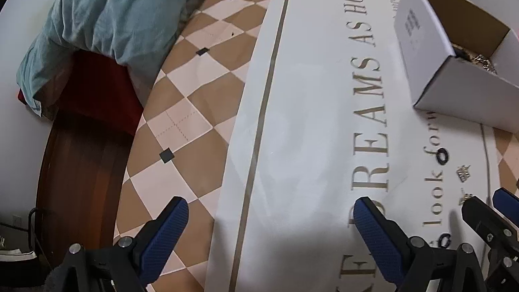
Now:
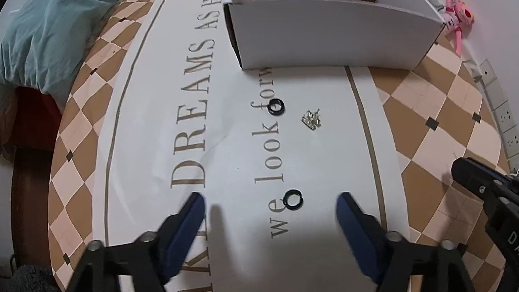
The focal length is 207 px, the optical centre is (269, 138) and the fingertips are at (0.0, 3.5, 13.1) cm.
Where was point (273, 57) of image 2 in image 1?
[444, 106]
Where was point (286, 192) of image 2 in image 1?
[441, 235]
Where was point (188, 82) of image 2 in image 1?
[361, 106]
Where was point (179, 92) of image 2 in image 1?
[351, 115]
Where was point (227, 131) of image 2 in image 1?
[406, 174]
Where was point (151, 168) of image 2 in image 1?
[315, 202]
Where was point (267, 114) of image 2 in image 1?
[435, 161]
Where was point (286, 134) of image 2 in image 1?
[447, 183]
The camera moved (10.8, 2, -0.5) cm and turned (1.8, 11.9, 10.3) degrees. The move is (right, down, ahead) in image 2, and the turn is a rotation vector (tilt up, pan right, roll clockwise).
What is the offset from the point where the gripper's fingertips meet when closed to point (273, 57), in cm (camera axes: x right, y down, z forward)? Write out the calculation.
In image 1: (444, 106)
Lens distortion: too large to triangulate
Depth by eye ≈ 15.9 cm
Right of the camera ≈ 0.3 cm
Down from the camera ≈ -6.6 cm
From the fingertips = (right, down, depth) - fingertips = (0.3, -6.6, 15.9) - (0.0, 3.5, 13.1) = (0.3, -10.1, 2.8) cm
Would closing now pinch that exact spot? no
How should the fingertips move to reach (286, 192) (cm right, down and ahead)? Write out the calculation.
In image 1: (441, 235)
Lens distortion: too large to triangulate
Depth by eye ≈ 13.2 cm
Right of the camera ≈ 1.1 cm
Down from the camera ≈ 3.6 cm
From the fingertips = (right, down, depth) - fingertips = (1.1, 3.6, 13.2) - (0.0, 3.5, 13.1) = (1.1, 0.1, 0.1) cm
Would closing now pinch that exact spot? yes
